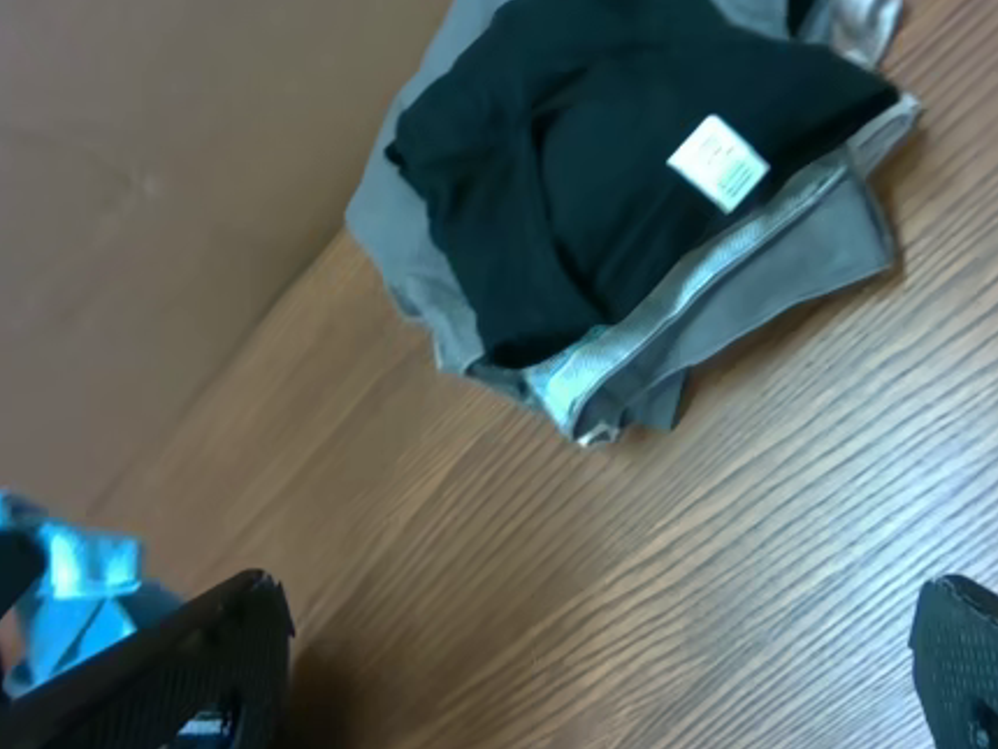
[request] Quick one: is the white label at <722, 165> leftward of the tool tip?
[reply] no
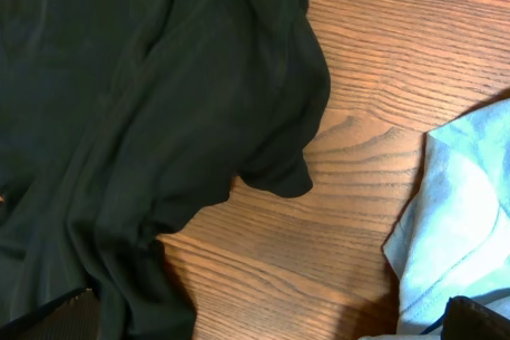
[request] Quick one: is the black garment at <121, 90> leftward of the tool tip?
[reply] yes
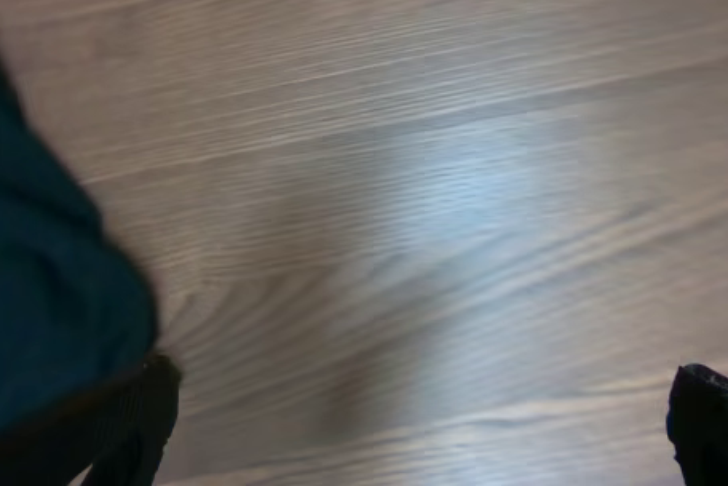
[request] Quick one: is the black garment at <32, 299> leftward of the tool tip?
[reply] yes
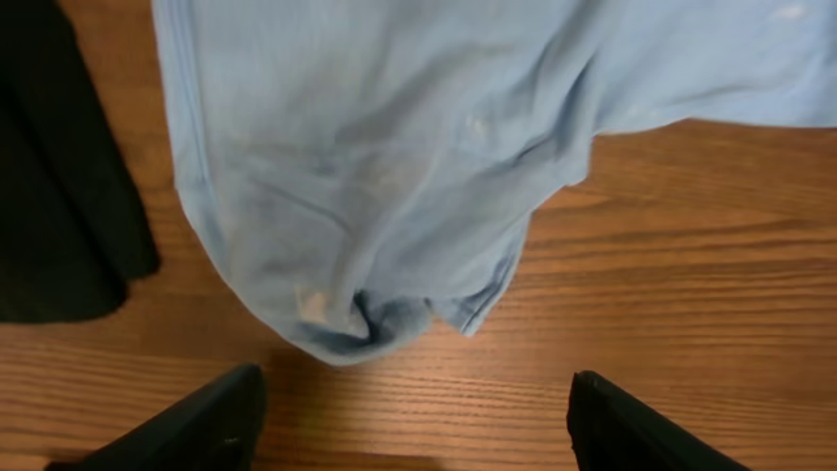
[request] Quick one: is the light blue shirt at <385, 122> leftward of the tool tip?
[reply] yes
